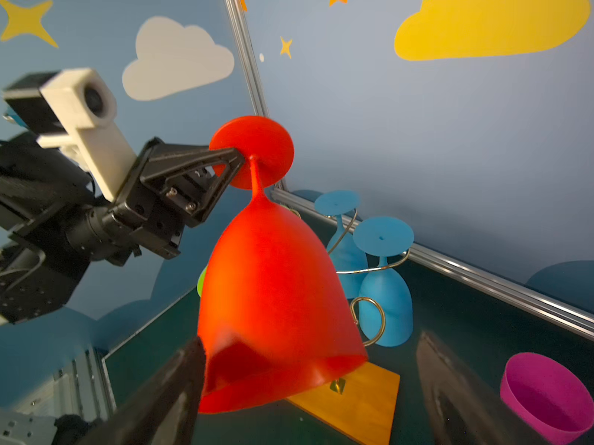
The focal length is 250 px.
what depth is the spot at column 175, row 61 at
I need it in metres.
Answer: around 0.652 metres
what depth is the spot at column 505, row 121 at
I need it in metres.
Answer: around 0.396 metres
what depth is the spot at column 358, row 125 at
I need it in metres.
Answer: around 0.605 metres
